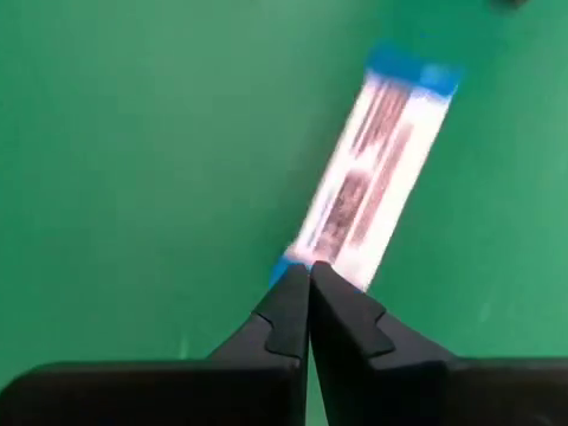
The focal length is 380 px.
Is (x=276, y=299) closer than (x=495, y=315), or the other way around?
(x=276, y=299)

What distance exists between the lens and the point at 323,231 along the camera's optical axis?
5.43 inches

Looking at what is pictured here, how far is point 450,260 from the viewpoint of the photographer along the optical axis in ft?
0.468

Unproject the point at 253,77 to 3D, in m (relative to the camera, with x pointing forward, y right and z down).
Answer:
(0.148, -0.012, -0.052)

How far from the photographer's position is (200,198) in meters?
0.147

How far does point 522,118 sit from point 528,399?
0.137 m

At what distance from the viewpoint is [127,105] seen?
0.488 feet

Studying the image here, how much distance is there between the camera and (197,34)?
149 mm

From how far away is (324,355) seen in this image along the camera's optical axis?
0.273 ft

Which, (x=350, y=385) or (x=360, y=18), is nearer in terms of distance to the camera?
(x=350, y=385)

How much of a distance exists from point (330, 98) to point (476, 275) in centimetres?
8.5

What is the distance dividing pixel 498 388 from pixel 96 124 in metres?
0.156

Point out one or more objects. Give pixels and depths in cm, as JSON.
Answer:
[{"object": "narrow white-and-blue wrapped candy bar", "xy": [381, 166], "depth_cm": 13.7}]

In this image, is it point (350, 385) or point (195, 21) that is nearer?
point (350, 385)

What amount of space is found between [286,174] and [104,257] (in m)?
0.077

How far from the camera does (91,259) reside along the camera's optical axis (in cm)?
14.7

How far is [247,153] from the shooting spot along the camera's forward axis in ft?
0.481

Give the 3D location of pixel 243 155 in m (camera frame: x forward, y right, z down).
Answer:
(0.147, -0.016, -0.022)
